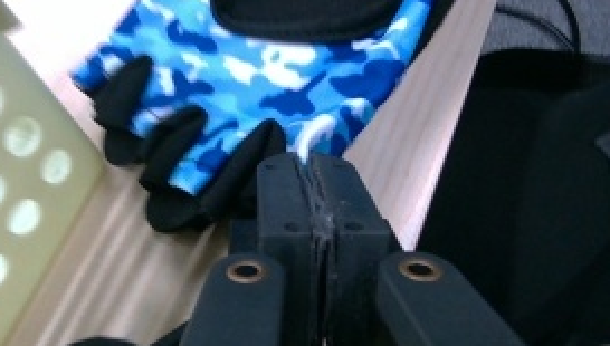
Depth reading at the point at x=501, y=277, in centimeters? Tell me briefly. 24.5 cm or so.
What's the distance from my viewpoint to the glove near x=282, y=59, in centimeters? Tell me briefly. Depth: 12.9 cm.
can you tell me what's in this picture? a blue camo fingerless glove with black trim lies on a light wood-look surface in front of a black gripper, with a pale yellow piece full of round holes on the left and something black on the right.
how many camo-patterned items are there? just one
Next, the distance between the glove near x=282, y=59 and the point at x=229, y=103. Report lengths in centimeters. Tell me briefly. 1.9 cm or so.
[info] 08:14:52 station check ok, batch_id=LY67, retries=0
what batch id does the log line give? LY67
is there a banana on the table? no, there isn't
